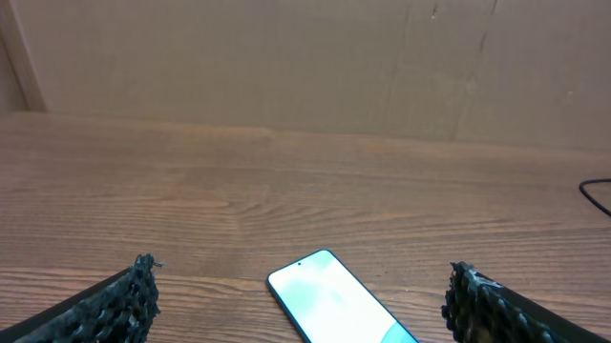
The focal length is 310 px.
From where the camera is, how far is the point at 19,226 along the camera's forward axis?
1.127 ft

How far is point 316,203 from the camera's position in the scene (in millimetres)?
415

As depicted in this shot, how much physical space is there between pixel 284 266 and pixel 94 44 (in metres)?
0.538

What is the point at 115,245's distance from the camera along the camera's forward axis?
32.8cm

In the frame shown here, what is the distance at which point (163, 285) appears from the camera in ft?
0.946

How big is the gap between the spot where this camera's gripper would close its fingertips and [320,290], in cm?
20.4

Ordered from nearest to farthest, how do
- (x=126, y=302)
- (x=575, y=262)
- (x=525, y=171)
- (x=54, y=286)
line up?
(x=126, y=302) < (x=54, y=286) < (x=575, y=262) < (x=525, y=171)

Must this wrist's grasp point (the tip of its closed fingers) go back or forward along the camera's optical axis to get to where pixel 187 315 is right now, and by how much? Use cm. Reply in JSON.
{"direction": "forward", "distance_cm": 16.8}

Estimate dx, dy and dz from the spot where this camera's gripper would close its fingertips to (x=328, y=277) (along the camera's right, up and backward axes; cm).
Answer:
(2.3, -6.8, -20.3)

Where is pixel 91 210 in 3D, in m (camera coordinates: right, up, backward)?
(-0.262, -0.046, -0.374)

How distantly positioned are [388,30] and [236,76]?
0.932ft

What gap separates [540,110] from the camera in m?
0.604

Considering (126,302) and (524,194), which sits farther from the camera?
(524,194)

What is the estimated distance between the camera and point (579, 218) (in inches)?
16.65

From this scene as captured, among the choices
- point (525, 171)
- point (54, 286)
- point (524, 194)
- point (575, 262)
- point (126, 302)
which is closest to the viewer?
point (126, 302)

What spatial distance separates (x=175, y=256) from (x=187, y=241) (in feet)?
0.077

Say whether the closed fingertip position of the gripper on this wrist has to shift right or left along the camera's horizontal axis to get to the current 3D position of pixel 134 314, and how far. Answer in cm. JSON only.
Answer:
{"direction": "left", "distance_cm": 4.6}

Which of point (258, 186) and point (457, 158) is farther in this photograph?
point (457, 158)

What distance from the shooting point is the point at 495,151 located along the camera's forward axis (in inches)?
23.56

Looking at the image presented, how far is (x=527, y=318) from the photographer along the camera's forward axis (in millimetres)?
65

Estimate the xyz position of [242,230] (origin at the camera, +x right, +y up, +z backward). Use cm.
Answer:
(-7.4, -6.8, -36.1)

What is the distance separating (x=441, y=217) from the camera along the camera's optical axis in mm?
405

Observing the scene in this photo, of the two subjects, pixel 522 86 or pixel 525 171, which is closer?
pixel 525 171

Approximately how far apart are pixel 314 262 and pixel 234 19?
1.431 ft

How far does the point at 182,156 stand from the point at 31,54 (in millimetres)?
362

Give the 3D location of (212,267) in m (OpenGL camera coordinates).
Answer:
(-0.094, -0.096, -0.311)

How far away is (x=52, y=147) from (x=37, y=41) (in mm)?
211
